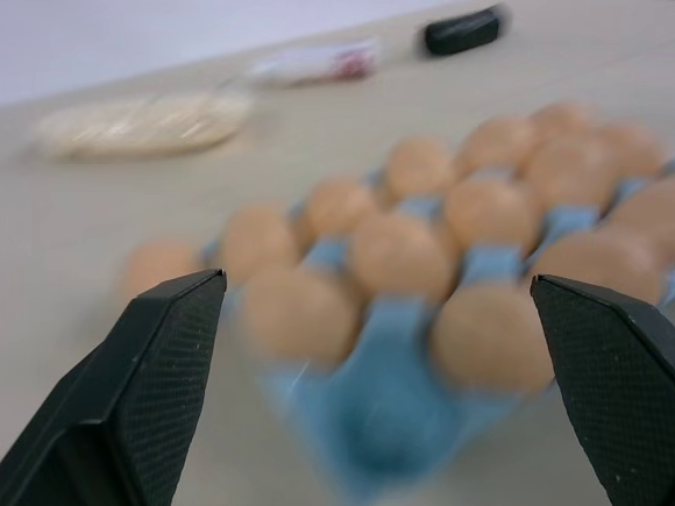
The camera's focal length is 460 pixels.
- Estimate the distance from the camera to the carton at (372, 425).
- 0.133 m
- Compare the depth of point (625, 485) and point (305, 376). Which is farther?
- point (305, 376)
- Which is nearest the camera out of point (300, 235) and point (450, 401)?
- point (450, 401)
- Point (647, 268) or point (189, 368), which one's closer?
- point (189, 368)
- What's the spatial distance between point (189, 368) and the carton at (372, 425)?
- 0.071 m
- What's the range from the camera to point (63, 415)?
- 0.057 m
